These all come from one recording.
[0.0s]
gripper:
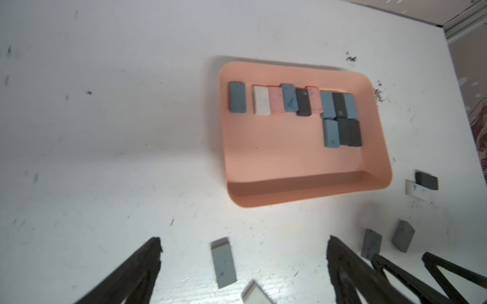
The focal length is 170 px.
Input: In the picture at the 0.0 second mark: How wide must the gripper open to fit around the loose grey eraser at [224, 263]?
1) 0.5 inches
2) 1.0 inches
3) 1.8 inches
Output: 2
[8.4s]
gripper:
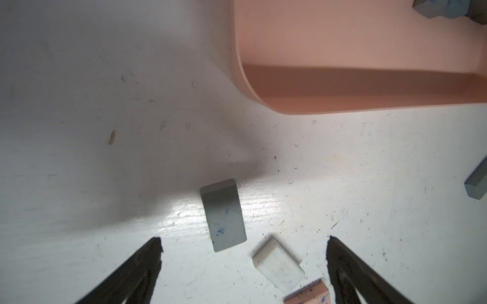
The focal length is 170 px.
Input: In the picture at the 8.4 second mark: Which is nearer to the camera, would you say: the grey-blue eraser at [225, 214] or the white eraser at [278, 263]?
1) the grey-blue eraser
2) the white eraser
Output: 1
